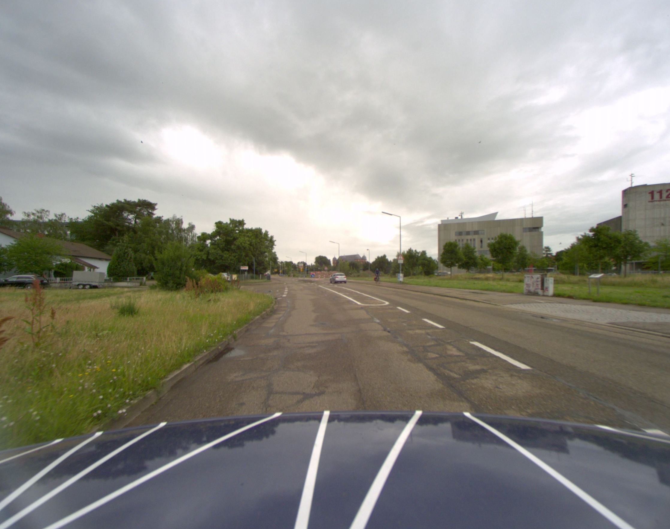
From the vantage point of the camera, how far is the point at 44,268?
32.3 metres

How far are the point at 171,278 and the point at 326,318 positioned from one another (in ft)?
48.4

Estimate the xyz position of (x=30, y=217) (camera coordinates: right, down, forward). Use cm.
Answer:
(-8513, -1314, 7428)

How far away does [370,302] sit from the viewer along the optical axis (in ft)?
50.8

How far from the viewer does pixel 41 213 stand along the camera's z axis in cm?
7338

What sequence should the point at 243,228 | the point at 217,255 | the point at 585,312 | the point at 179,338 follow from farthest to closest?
the point at 243,228 → the point at 217,255 → the point at 585,312 → the point at 179,338

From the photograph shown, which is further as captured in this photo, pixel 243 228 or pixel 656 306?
pixel 243 228

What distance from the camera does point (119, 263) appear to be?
1355 inches

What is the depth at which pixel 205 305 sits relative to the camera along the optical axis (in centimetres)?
1018

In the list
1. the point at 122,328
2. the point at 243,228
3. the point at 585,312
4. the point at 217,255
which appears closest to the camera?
the point at 122,328

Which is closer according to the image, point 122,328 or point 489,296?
point 122,328

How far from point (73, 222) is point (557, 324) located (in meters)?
90.7

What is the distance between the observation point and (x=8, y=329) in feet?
18.2

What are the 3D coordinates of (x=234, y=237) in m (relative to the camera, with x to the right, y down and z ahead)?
(-14.75, -3.92, 39.60)

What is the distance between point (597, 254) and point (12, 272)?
218 ft

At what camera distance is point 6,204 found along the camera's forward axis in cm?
5414

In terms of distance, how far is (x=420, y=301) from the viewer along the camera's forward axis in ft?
50.0

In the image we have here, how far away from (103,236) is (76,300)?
6602 cm

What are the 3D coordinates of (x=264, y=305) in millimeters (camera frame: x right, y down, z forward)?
(-2933, 1720, 11152)

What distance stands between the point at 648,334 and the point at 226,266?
4005 cm

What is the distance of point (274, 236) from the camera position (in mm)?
76924

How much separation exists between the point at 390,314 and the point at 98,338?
8908 mm

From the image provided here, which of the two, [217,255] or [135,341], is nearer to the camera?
[135,341]
